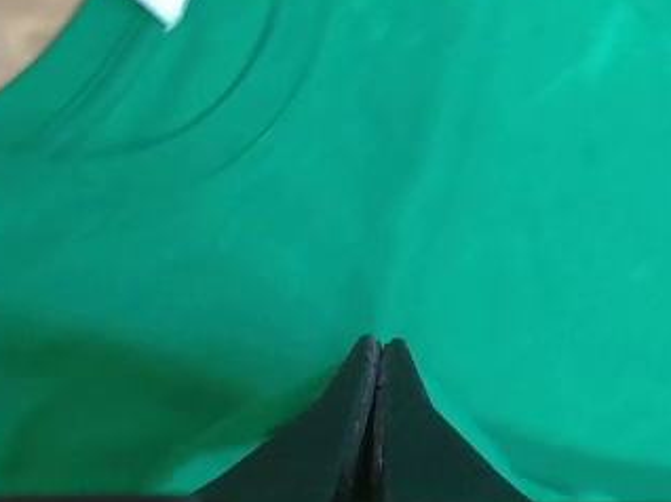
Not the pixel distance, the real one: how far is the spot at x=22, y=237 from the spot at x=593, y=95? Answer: Roughly 10.2 in in a straight line.
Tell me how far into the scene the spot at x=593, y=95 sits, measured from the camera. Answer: Estimated at 15.2 in.
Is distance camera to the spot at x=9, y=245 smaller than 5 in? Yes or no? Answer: No
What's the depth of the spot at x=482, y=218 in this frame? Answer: Estimated at 14.1 in.
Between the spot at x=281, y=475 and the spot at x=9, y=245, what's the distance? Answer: roughly 8.3 in
